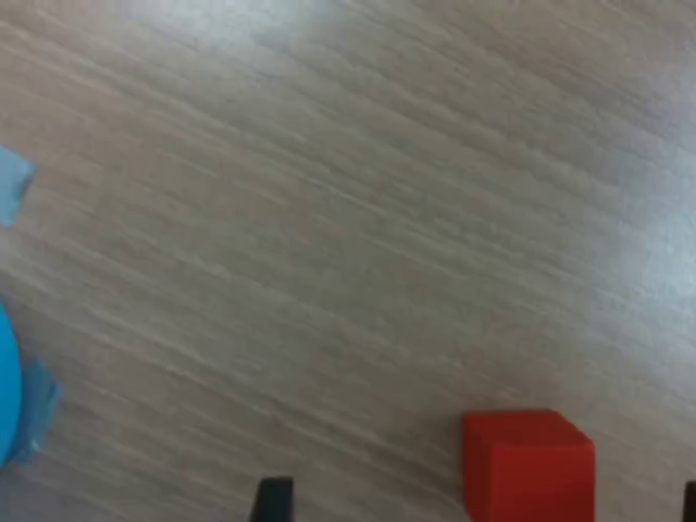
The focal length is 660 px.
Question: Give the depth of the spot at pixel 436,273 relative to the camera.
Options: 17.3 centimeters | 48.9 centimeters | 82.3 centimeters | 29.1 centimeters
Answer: 17.3 centimeters

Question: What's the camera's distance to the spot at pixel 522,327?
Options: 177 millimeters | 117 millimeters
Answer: 177 millimeters

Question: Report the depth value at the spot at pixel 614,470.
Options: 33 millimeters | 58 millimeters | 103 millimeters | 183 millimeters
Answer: 183 millimeters

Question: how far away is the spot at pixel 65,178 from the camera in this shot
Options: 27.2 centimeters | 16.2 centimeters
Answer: 16.2 centimeters

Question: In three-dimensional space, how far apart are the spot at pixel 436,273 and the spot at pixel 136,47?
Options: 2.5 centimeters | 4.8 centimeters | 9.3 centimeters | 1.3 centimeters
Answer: 9.3 centimeters

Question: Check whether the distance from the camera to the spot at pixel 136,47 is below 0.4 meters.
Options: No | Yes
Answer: Yes

